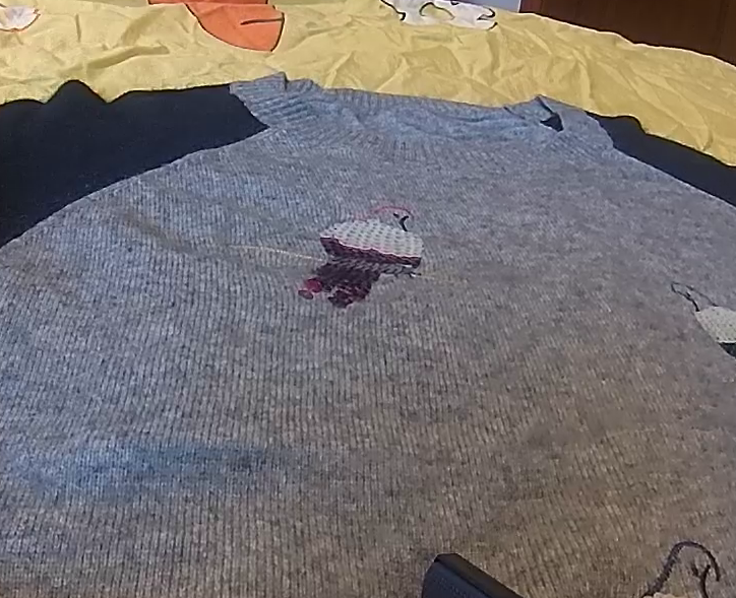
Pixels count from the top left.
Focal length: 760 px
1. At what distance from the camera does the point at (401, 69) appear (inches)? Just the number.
18.0
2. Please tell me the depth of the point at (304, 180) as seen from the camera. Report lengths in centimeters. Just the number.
29.9
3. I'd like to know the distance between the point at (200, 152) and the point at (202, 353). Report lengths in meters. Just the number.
0.135
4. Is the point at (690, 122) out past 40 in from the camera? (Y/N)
N
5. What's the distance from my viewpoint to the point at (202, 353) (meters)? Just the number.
0.194
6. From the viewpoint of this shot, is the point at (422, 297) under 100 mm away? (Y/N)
N
